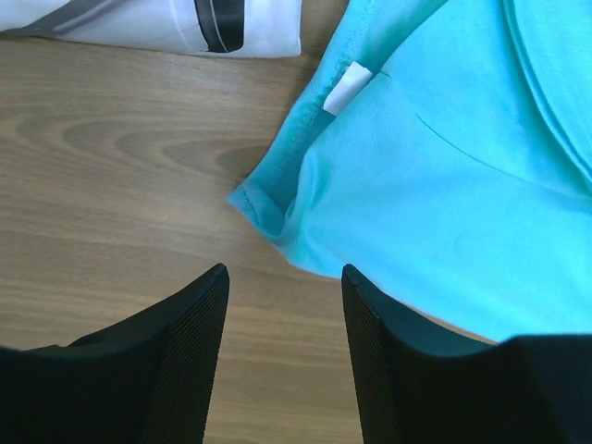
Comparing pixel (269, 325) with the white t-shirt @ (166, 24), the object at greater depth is pixel (269, 325).
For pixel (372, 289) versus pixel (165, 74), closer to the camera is pixel (372, 289).
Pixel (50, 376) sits 4.6 centimeters from the camera.
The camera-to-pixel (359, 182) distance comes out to 19.1 centimeters.
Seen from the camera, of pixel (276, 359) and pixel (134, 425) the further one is pixel (276, 359).
